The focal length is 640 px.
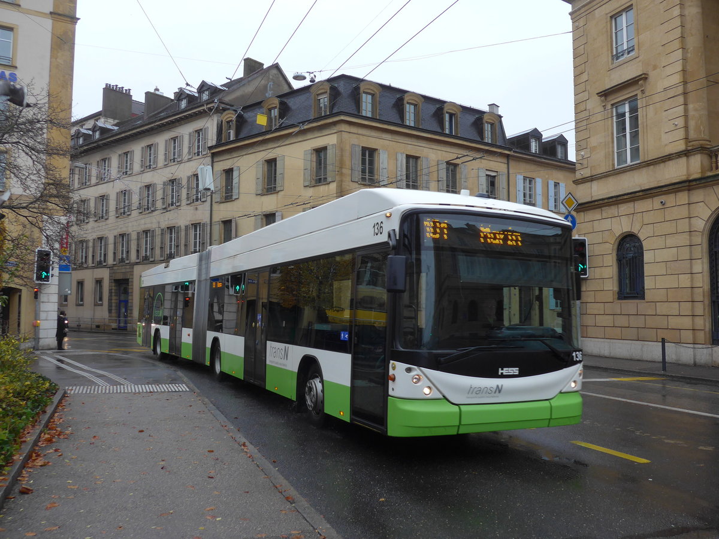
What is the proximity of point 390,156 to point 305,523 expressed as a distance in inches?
1180

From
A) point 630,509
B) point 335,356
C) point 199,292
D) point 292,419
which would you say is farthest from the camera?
point 199,292

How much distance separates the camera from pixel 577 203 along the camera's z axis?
890 inches

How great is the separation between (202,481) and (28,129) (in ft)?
29.4

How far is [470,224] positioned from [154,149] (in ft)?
137

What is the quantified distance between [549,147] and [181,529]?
139 feet

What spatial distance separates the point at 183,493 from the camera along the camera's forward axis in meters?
5.46

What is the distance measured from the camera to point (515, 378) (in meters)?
6.50

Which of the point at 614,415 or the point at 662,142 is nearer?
the point at 614,415

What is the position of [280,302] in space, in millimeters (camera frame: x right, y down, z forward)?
(-1227, 509, 9938)

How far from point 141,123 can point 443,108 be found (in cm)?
2264

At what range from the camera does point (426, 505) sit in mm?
5277

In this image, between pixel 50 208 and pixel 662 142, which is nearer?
pixel 50 208

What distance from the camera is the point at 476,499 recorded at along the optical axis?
5441mm

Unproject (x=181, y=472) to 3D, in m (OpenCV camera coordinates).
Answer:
(-1.71, 1.95, 6.12)

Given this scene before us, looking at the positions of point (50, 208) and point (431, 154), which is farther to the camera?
point (431, 154)

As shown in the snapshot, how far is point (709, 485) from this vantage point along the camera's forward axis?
19.1ft

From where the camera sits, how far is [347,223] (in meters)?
7.83

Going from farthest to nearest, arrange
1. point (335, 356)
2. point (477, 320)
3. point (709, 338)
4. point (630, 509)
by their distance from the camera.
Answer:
point (709, 338)
point (335, 356)
point (477, 320)
point (630, 509)

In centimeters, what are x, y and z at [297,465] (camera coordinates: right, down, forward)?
(-65, 205, 666)

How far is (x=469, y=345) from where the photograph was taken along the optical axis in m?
6.31

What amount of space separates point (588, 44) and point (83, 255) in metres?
42.5

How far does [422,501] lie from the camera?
5.39 meters
